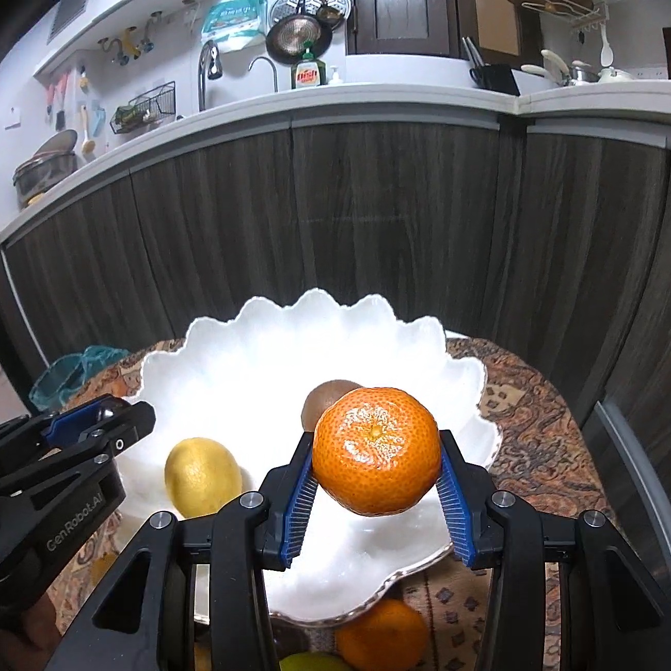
### How much jaw opening does the small orange at pixel column 375, row 455 require, in centimetres?
approx. 4.0 cm

### What distance is there between the patterned cloth at pixel column 544, row 462 and the white scalloped bowl at pixel column 237, row 385, in centimetres?
approx. 28.2 cm

